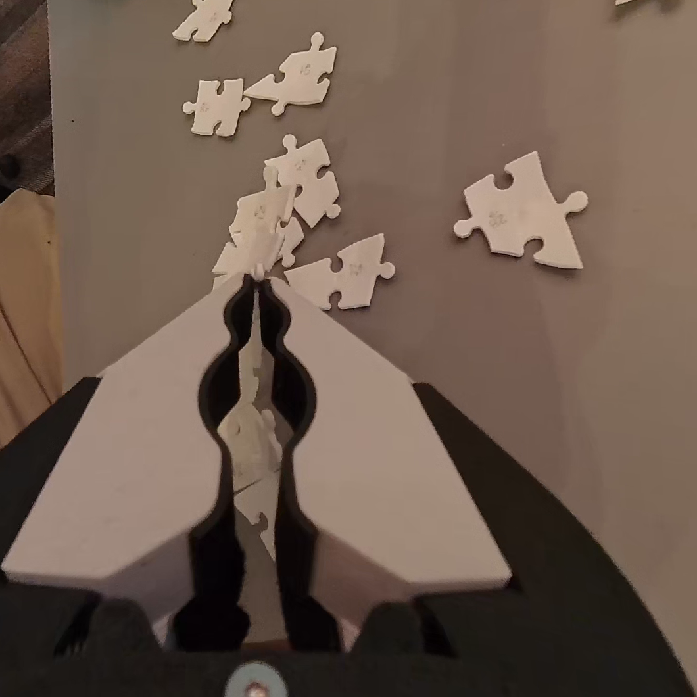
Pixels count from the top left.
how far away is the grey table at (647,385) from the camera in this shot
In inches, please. Maybe 6.1 inches.
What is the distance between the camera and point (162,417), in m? Depth: 0.083 meters.
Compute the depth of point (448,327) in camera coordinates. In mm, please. Around 179 millimeters.
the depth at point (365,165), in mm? 203 millimeters, roughly.
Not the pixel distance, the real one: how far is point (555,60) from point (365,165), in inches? It comes to 2.6 inches.
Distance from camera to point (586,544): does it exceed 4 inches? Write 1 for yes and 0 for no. 0
